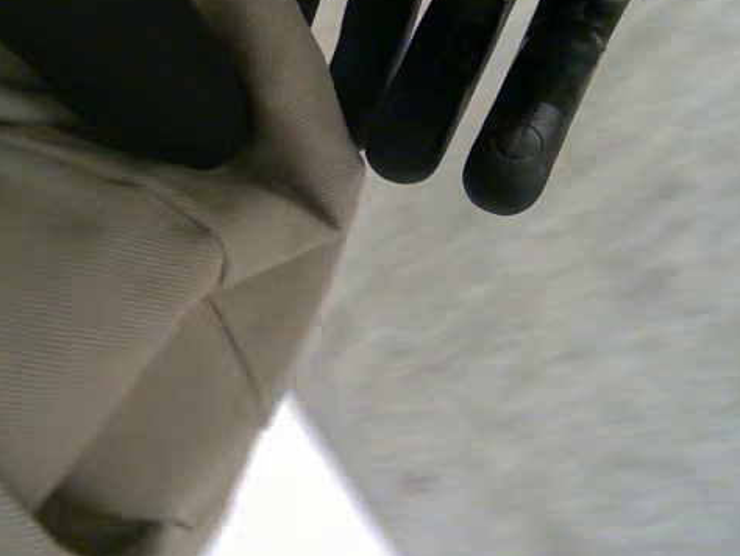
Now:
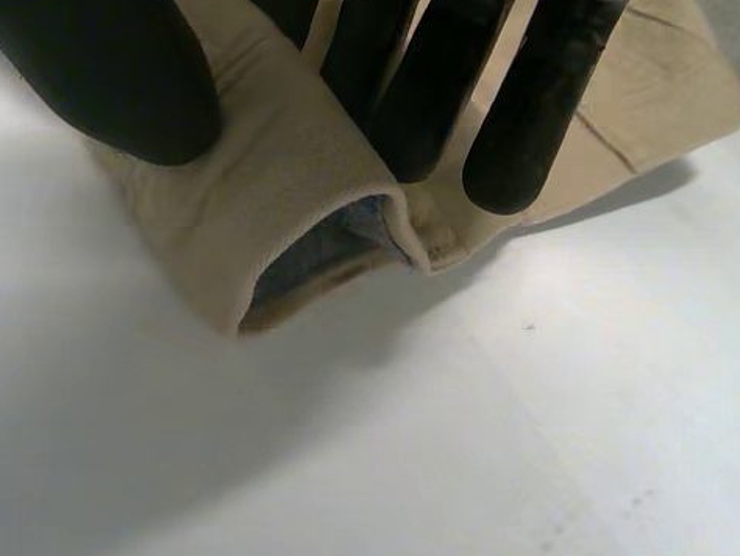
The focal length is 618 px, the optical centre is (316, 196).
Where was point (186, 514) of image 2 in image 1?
out of view
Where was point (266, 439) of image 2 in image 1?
out of view
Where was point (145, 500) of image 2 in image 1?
out of view
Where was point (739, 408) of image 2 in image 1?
out of view
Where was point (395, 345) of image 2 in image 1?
out of view
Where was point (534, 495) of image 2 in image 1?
out of view
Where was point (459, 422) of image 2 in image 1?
out of view
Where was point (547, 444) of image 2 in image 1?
out of view
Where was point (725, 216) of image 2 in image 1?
out of view
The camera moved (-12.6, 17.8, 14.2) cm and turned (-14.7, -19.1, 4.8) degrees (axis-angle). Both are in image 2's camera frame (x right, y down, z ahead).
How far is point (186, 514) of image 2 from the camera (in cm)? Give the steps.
In image 1: out of view, so can't triangulate
Depth: about 9.9 cm
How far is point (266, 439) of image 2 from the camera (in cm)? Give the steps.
In image 1: out of view, so can't triangulate
Depth: about 11.5 cm
